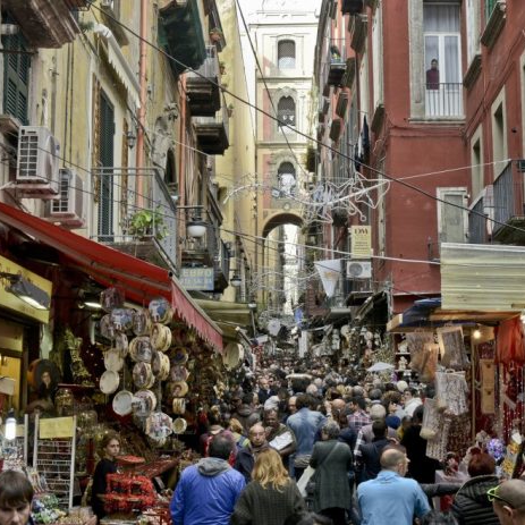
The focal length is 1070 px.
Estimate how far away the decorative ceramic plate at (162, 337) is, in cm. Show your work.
Edge pixels: (161, 323), (161, 351)
Real size ~ 31.2 cm
Size in pixels = 351 - 323 = 28 px
Depth = focal length * real size / size in pixels = 1070 * 31.2 / 28 = 1192.3 cm
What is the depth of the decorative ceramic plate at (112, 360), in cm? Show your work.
Edge pixels: (113, 348), (113, 372)
Real size ~ 26.0 cm
Size in pixels = 372 - 348 = 24 px
Depth = focal length * real size / size in pixels = 1070 * 26.0 / 24 = 1159.2 cm
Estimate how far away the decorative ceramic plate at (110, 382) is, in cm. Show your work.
Edge pixels: (109, 370), (109, 394)
Real size ~ 25.9 cm
Size in pixels = 394 - 370 = 24 px
Depth = focal length * real size / size in pixels = 1070 * 25.9 / 24 = 1154.7 cm
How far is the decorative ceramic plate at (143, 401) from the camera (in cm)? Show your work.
Edge pixels: (144, 390), (144, 417)
Real size ~ 29.8 cm
Size in pixels = 417 - 390 = 27 px
Depth = focal length * real size / size in pixels = 1070 * 29.8 / 27 = 1181.0 cm
